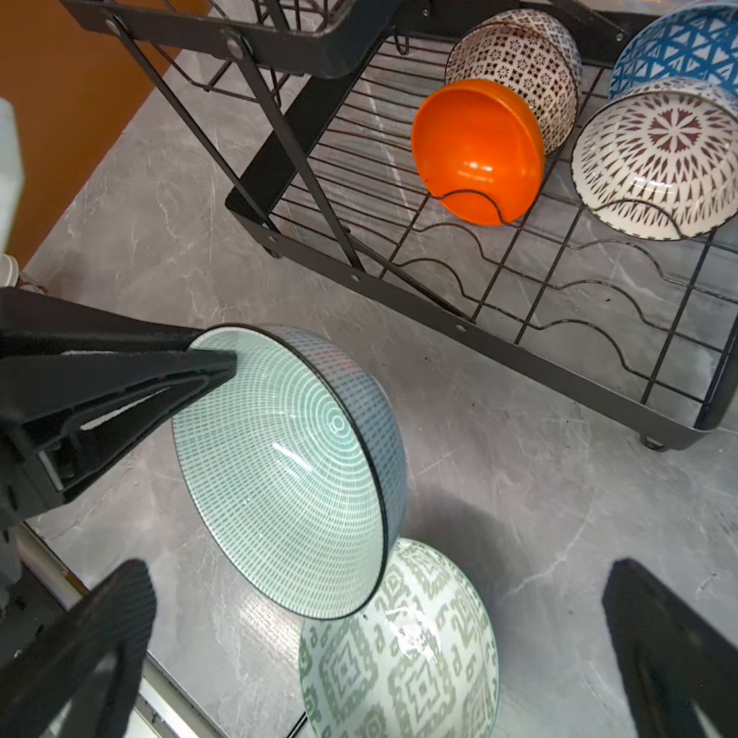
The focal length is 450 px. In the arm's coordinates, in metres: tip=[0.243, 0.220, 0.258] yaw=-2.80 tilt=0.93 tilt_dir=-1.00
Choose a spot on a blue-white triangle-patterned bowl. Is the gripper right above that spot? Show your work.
Blue-white triangle-patterned bowl: pixel (725, 41)
Where the gripper would land: (486, 555)
Error right in the picture ≈ 0.211 m
Error up in the picture ≈ 0.320 m
Picture right, in the arm's axes = (cos(yaw), sin(yaw)) = (cos(-2.80), sin(-2.80)) = (-0.942, -0.335)
Picture up, in the arm's axes = (-sin(yaw), cos(yaw)) = (0.335, -0.942)
Move = error right × picture right + error up × picture up = 0.211 × (-0.942, -0.335) + 0.320 × (0.335, -0.942) = (-0.092, -0.372) m
Target = tip + move = (0.243, 0.220) + (-0.092, -0.372) = (0.151, -0.152) m
Length of the move = √((-0.092)² + (-0.372)²) = 0.383 m
Lined up (within 0.02 m)? 0.383 ≥ 0.02, so no
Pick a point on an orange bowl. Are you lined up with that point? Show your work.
Orange bowl: pixel (474, 135)
Where the gripper would land: (486, 555)
Error right in the picture ≈ 0.025 m, ignoring height (the point only appears left of the landing spot because of the viewpoint)
Error up in the picture ≈ 0.294 m
Picture right, in the arm's axes = (cos(yaw), sin(yaw)) = (cos(-2.80), sin(-2.80)) = (-0.942, -0.335)
Picture up, in the arm's axes = (-sin(yaw), cos(yaw)) = (0.335, -0.942)
Move = error right × picture right + error up × picture up = 0.025 × (-0.942, -0.335) + 0.294 × (0.335, -0.942) = (0.075, -0.285) m
Target = tip + move = (0.243, 0.220) + (0.075, -0.285) = (0.318, -0.065) m
Length of the move = √(0.075² + (-0.285)²) = 0.295 m
Lined up (within 0.02 m)? 0.295 ≥ 0.02, so no
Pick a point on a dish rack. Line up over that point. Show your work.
Dish rack: pixel (623, 320)
Where the gripper would land: (486, 555)
Error right in the picture ≈ 0.119 m
Error up in the picture ≈ 0.153 m
Picture right, in the arm's axes = (cos(yaw), sin(yaw)) = (cos(-2.80), sin(-2.80)) = (-0.942, -0.335)
Picture up, in the arm's axes = (-sin(yaw), cos(yaw)) = (0.335, -0.942)
Move = error right × picture right + error up × picture up = 0.119 × (-0.942, -0.335) + 0.153 × (0.335, -0.942) = (-0.061, -0.184) m
Target = tip + move = (0.243, 0.220) + (-0.061, -0.184) = (0.182, 0.036) m
Length of the move = √((-0.061)² + (-0.184)²) = 0.194 m
Already lined up (within 0.02 m)? 0.194 ≥ 0.02, so no
